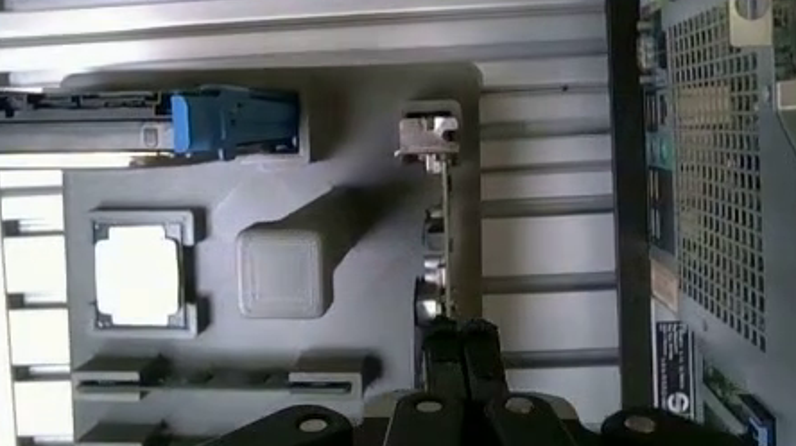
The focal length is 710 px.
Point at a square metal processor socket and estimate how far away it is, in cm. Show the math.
Location: (142, 248)
Edge pixels: (144, 211), (146, 333)
Apparent size = sqrt((146 - 144)^2 + (333 - 211)^2) = 122 px
Actual size ≈ 6.1 cm
Distance from the camera = focal length * actual size / apparent size = 710 * 6.1 / 122 = 35.5 cm
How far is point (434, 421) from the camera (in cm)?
10.6
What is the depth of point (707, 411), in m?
0.323
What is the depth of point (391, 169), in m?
0.352
